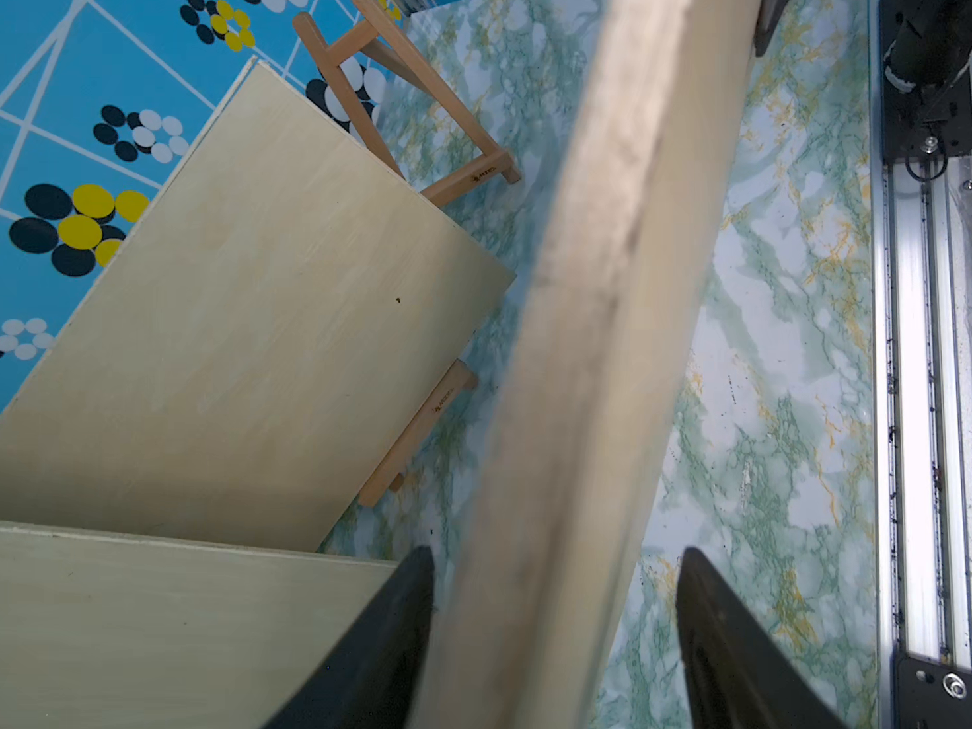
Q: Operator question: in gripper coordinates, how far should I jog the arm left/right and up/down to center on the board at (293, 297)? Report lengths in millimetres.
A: Move 244 millimetres left and 86 millimetres down.
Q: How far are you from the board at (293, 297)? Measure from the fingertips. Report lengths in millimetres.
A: Distance is 419 millimetres.
